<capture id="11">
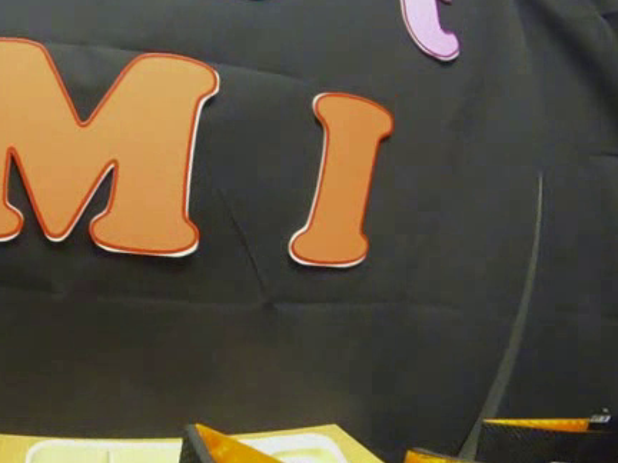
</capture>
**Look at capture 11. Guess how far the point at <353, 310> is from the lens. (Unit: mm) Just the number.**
843

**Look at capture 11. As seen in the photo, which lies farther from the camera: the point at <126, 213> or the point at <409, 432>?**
point at <409, 432>

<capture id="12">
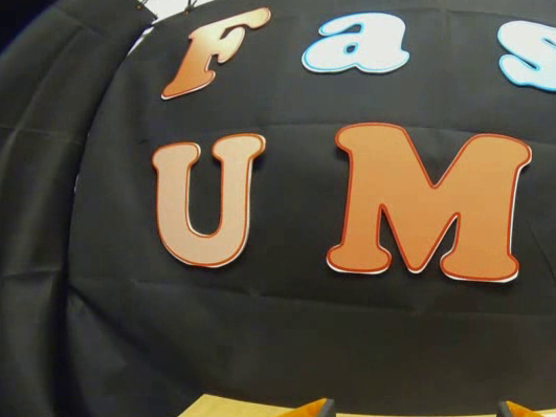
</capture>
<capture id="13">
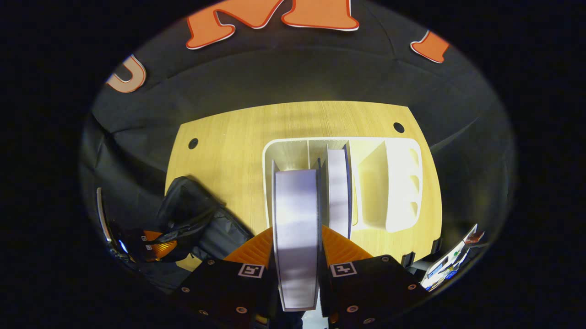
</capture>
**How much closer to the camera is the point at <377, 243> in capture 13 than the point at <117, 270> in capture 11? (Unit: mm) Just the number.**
287

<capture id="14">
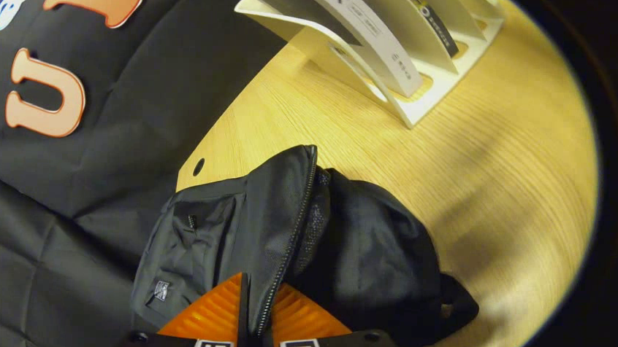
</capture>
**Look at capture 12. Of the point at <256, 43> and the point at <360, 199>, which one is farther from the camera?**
point at <256, 43>

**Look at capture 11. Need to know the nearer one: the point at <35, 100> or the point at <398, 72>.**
point at <35, 100>

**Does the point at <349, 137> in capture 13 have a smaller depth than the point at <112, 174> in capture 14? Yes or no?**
yes

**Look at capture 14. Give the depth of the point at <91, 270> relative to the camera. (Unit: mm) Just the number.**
499

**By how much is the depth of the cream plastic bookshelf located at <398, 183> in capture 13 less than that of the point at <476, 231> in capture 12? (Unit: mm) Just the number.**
310

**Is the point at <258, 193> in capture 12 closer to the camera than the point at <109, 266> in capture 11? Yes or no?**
no

